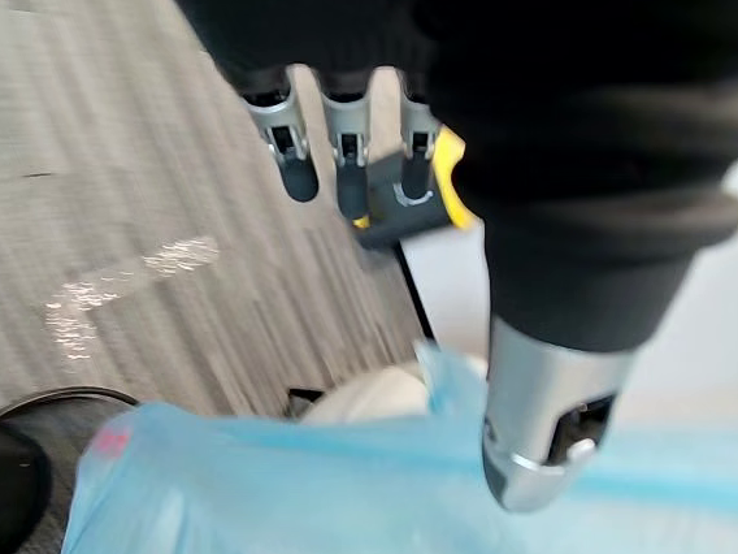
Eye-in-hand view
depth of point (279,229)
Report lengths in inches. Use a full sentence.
In this image, the depth of point (279,229) is roughly 46.9 in.

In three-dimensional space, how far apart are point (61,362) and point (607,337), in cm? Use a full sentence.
The Euclidean distance from point (61,362) to point (607,337) measures 77.8 cm.

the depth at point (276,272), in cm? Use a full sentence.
The depth of point (276,272) is 112.6 cm.

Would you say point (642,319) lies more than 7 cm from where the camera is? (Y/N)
N

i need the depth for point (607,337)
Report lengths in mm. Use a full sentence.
The range from the camera to point (607,337) is 55 mm.

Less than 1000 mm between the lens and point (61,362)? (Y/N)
Y

